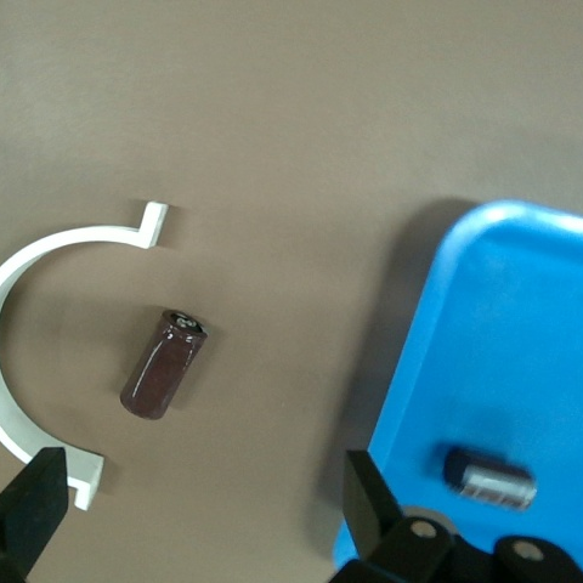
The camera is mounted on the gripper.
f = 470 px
In image terms, the vertical direction the white curved bracket must move to reach the brown cylindrical electrolytic capacitor is up.
To place the white curved bracket at the brown cylindrical electrolytic capacitor, the robot would have to move it horizontally to the right in the image.
